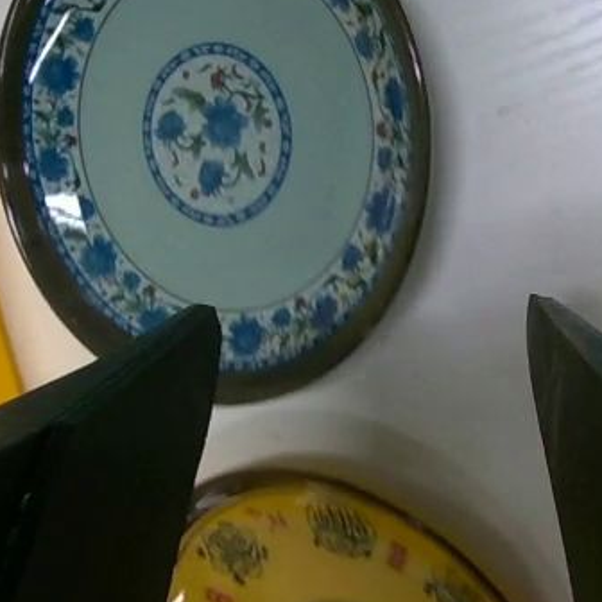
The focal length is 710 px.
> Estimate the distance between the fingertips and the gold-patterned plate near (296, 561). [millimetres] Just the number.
111
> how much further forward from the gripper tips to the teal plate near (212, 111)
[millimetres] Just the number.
79
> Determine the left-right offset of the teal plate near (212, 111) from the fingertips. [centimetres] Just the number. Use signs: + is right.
-4.9
